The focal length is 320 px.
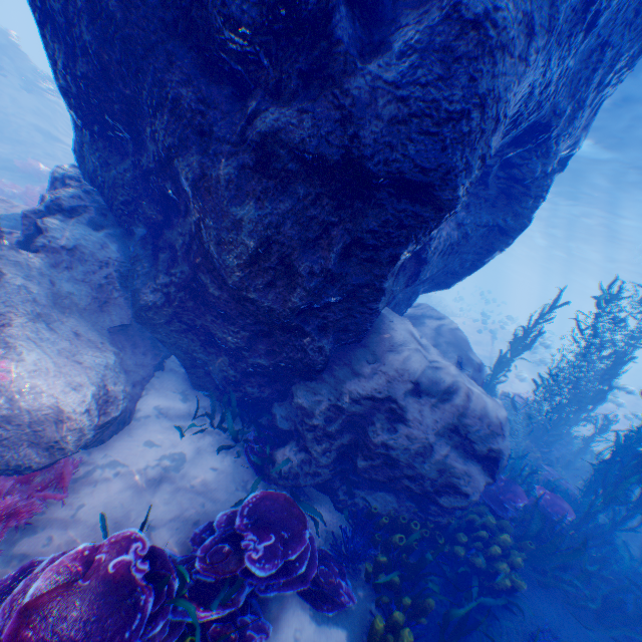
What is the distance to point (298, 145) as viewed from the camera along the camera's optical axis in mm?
3492

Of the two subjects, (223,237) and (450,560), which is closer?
(223,237)

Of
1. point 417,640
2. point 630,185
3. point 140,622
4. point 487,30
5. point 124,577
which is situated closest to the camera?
point 140,622

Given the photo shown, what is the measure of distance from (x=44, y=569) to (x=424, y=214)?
517cm

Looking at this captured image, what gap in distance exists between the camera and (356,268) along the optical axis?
14.0 feet

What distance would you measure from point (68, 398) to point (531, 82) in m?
6.67

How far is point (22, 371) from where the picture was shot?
131 inches

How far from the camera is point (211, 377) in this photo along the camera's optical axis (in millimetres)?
6289

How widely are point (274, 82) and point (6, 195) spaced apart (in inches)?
586

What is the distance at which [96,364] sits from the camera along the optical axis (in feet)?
13.2

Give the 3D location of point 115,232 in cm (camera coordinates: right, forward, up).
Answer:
(-354, 554, 153)

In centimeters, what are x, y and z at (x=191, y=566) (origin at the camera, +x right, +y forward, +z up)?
(-144, 357, -273)

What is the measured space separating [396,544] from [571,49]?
25.0 ft

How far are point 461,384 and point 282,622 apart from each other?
13.0 ft

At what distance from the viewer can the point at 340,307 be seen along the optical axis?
4.68 metres

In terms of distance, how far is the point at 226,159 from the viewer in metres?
3.80

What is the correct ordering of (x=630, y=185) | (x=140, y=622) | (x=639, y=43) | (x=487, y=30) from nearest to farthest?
(x=140, y=622), (x=487, y=30), (x=639, y=43), (x=630, y=185)

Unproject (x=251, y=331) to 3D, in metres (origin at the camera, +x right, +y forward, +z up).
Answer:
(-1.10, 5.08, -0.17)

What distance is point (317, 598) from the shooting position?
4047 millimetres

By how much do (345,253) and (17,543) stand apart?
4.73 meters

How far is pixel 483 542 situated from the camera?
5.88 m

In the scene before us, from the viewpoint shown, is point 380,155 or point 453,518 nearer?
point 380,155

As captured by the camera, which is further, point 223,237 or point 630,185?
point 630,185
